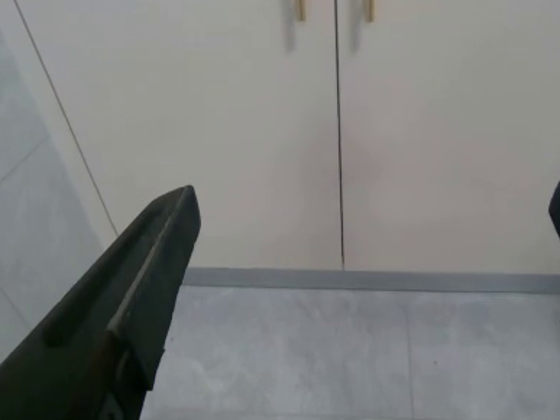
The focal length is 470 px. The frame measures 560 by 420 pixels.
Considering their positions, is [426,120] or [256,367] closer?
[426,120]

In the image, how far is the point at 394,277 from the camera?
3.119ft

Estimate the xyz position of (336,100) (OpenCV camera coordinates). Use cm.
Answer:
(8.3, -15.6, 66.9)

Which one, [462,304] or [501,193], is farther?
[462,304]

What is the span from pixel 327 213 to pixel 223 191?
7.09 inches

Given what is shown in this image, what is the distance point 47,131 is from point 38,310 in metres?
0.272

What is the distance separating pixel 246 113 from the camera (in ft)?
2.315

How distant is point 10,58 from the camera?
2.263ft

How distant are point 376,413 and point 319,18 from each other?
0.635 m

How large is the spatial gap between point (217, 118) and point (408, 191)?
32.3 centimetres

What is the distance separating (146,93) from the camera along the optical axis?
2.323 ft

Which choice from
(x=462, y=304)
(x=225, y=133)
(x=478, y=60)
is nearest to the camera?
(x=478, y=60)

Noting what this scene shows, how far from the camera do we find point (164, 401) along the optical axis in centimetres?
86.9

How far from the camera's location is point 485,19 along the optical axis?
1.844ft

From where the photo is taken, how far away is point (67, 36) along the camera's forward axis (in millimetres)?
669

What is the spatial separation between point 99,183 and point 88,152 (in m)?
0.061

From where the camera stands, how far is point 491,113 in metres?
0.643

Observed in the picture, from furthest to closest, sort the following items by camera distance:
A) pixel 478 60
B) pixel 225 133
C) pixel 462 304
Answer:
pixel 462 304
pixel 225 133
pixel 478 60

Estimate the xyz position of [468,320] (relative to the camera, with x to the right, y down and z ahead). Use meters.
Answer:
(0.375, 0.220, 0.887)

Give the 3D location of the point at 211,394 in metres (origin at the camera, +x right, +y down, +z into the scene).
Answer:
(-0.120, 0.334, 0.863)

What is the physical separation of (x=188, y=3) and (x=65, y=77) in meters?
0.222

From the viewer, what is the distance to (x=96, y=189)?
845 mm

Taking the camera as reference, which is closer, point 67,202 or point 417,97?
point 417,97
